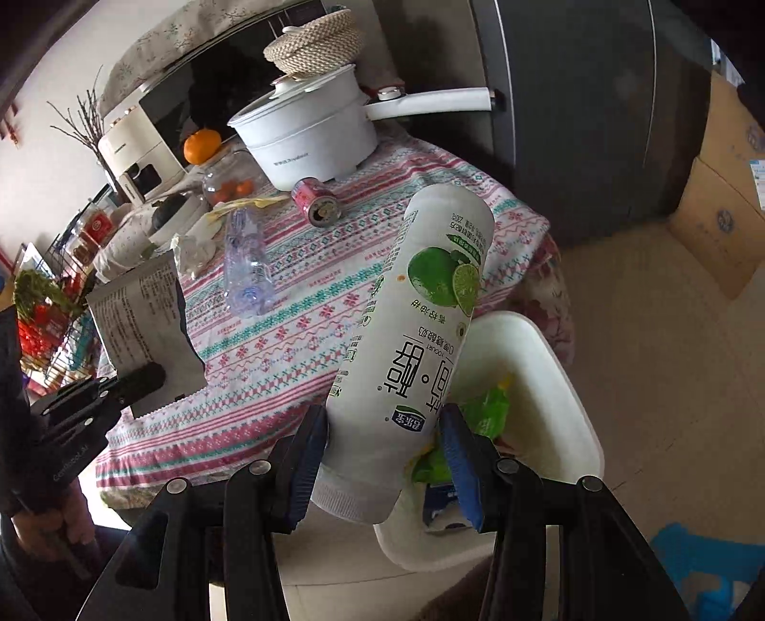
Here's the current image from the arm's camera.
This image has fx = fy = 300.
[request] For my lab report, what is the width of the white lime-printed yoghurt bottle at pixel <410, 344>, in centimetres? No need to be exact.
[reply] Just about 4 centimetres.
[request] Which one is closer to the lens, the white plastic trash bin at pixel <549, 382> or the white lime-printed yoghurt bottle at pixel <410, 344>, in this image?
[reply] The white lime-printed yoghurt bottle, by the look of it.
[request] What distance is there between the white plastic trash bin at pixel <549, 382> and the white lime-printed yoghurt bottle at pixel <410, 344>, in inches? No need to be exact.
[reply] Approximately 9 inches.
